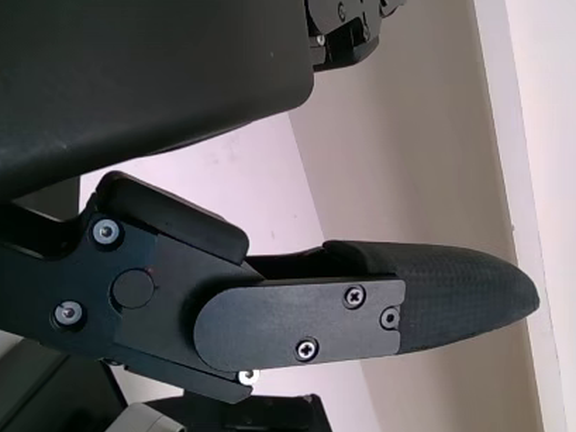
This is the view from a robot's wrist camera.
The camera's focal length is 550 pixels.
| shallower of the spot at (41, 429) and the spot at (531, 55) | The spot at (41, 429). |
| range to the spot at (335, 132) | 23.7 inches. |
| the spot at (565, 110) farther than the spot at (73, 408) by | 15.8 inches. |
